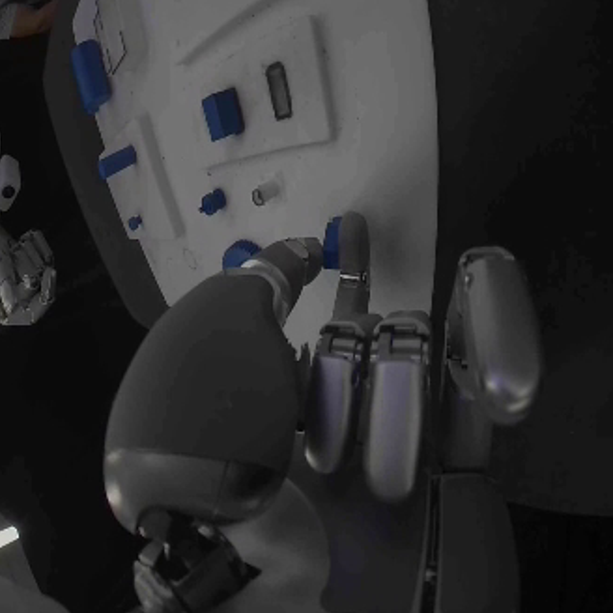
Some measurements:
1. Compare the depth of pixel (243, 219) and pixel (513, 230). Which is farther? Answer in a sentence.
When pixel (243, 219) and pixel (513, 230) are compared by camera distance, the farther is pixel (243, 219).
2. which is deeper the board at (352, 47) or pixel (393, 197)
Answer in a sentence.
Between the board at (352, 47) and pixel (393, 197), the one lying at greater depth is pixel (393, 197).
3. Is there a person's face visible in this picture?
No, there isn't.
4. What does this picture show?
A metallic robotic hand reaches over a white tabletop, pinching a small blue piece between its thumb and a finger.
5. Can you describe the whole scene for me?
A grey and silver robotic hand fills the lower part of the view, holding a small blue piece above a white table. Several other blue parts, including a block, a gear-like piece and some cylinders, sit on or near pale boards, and one board has a dark slot in it. The surroundings are dark, and another robotic hand can be seen at the left edge.
